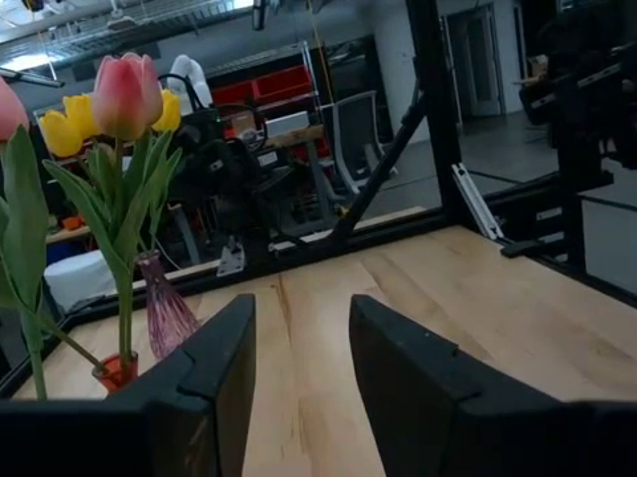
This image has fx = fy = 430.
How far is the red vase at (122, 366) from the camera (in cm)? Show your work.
Real size: about 3.5 cm
Edge pixels: (102, 385), (136, 354)
Size in pixels = sqrt((136 - 102)^2 + (385 - 354)^2) = 46 px
Distance from the camera = focal length * real size / size in pixels = 430 * 3.5 / 46 = 32.7 cm
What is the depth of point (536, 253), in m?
0.580
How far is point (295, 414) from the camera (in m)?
0.401
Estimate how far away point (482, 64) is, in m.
5.173
